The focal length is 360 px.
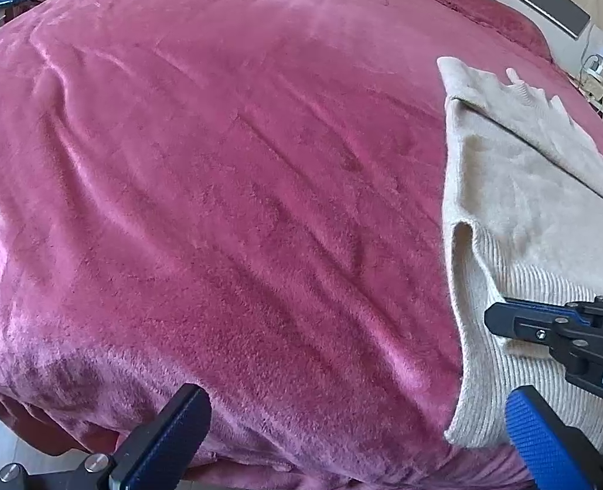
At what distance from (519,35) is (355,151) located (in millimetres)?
1590

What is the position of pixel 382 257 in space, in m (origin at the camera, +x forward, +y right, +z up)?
(0.219, 0.049, -0.007)

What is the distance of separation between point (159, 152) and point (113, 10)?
1.133 feet

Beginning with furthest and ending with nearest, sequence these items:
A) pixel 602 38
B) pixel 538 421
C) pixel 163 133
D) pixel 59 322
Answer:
pixel 602 38 > pixel 163 133 > pixel 59 322 > pixel 538 421

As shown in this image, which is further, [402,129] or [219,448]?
[402,129]

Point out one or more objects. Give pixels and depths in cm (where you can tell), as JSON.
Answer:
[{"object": "magenta plush cover", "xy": [225, 175], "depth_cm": 22.5}, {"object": "magenta pillow", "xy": [477, 2], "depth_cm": 122.5}, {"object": "cream knit sweater", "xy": [518, 187]}]

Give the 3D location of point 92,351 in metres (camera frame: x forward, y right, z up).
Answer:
(0.150, -0.104, -0.048)

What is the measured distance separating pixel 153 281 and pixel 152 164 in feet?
0.28

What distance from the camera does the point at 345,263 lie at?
209 mm

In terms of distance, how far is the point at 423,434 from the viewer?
168 mm

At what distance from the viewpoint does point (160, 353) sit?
15.7 cm

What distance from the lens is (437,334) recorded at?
0.643 ft

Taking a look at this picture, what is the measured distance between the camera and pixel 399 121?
31.8cm

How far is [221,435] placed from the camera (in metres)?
0.16

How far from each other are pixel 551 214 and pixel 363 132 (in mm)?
199

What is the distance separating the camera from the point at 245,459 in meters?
0.19

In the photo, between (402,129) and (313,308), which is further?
(402,129)

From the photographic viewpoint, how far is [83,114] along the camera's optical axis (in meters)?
0.24
